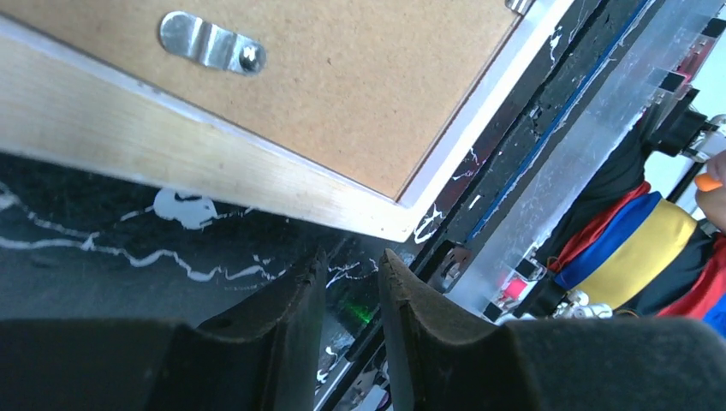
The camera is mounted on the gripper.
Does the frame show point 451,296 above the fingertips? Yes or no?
No.
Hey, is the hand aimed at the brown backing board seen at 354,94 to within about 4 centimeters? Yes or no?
No.
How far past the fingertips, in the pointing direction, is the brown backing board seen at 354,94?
1.3 centimeters.
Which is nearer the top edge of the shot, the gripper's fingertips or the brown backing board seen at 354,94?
The brown backing board seen at 354,94.
